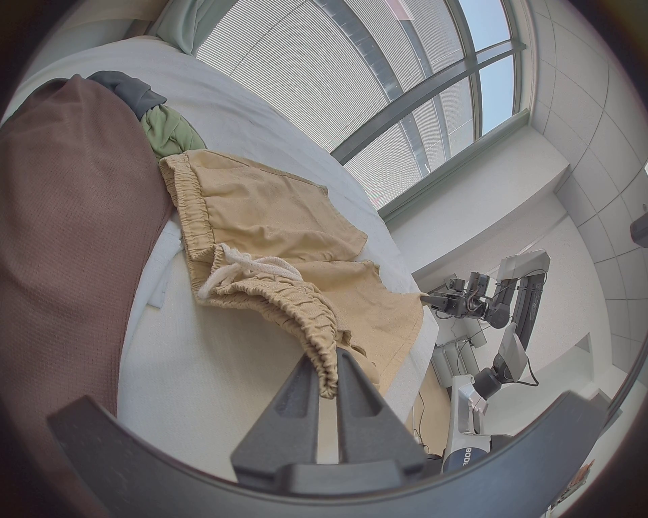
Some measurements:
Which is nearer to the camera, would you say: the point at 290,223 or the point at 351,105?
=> the point at 290,223
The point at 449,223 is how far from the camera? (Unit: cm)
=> approximately 168.7 cm
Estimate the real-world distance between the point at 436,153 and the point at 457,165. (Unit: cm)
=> approximately 30.3 cm
